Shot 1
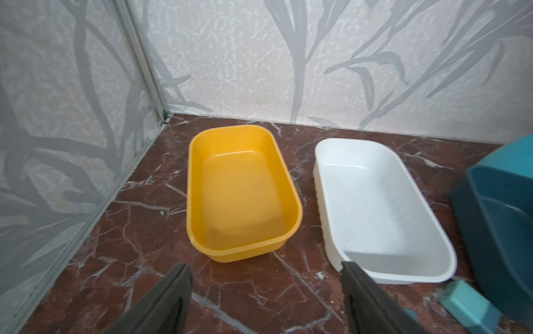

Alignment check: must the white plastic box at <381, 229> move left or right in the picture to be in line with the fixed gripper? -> left
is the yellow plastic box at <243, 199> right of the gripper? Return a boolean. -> false
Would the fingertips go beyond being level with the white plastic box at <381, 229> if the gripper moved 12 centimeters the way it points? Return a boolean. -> false
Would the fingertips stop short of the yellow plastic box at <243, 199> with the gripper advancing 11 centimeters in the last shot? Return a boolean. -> true
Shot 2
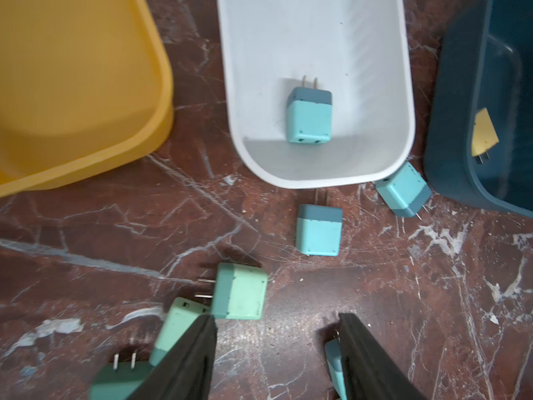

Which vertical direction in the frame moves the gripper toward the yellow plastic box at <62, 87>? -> up
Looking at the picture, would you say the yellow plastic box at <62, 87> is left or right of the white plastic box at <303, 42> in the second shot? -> left
